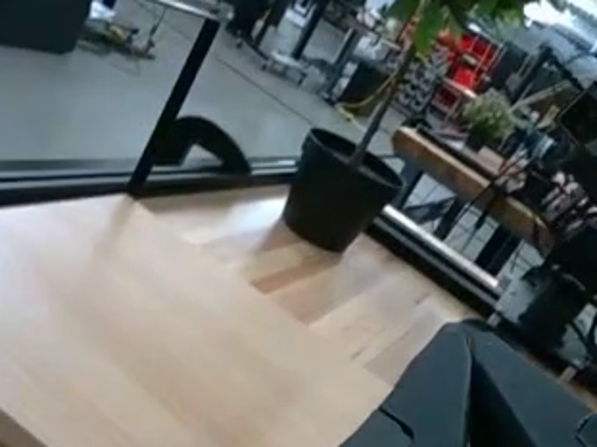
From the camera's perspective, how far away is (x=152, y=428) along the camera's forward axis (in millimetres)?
287

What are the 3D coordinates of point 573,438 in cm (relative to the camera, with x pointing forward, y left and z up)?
(6.2, -3.0, -2.3)

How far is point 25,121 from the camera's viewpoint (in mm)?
2885

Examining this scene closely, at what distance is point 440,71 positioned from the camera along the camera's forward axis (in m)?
3.92

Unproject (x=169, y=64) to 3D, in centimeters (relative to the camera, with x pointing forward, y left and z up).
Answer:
(440.9, 81.8, 104.9)

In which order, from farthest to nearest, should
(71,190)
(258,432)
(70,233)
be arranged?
(71,190)
(70,233)
(258,432)

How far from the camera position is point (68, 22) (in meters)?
3.73

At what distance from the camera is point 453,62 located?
386.6 cm

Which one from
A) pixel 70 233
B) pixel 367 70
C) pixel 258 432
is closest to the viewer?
pixel 258 432

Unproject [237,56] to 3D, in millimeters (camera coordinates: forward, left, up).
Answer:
(4791, 420, 1219)

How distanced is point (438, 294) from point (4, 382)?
21.96 inches

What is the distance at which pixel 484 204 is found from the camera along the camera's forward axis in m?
1.74

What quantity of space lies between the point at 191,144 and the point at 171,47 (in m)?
4.19

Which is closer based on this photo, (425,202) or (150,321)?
(150,321)

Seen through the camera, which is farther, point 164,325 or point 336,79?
point 336,79

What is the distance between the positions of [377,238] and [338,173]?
0.631 feet

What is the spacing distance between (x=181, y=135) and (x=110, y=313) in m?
0.39

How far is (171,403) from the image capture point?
0.30 m

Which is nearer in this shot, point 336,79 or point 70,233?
point 70,233

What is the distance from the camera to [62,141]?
2.89 m

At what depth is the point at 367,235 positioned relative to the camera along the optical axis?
81.6cm

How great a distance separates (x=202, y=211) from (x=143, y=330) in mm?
285

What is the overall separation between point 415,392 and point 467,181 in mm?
1742
